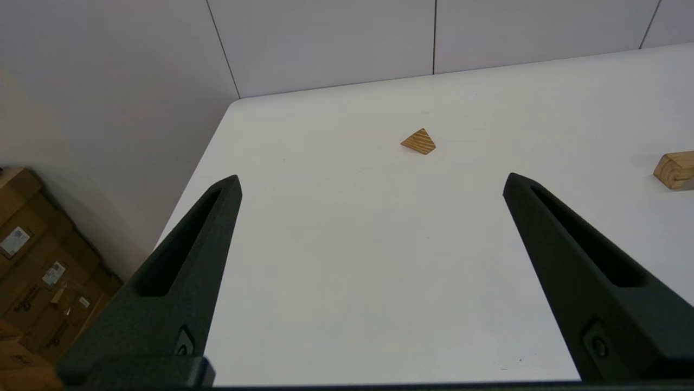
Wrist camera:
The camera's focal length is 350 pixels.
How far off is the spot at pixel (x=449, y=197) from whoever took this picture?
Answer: Maybe 42.3 centimetres.
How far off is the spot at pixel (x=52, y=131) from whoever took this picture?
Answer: Maybe 82.8 centimetres.
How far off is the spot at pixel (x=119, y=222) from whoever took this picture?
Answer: Maybe 103.7 centimetres.
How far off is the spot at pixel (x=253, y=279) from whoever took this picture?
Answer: Maybe 36.2 centimetres.
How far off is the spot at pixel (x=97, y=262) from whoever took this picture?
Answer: Maybe 113.8 centimetres.
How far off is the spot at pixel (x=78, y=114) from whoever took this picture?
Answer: Maybe 74.3 centimetres.
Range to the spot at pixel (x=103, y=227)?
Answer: Maybe 105.6 centimetres.
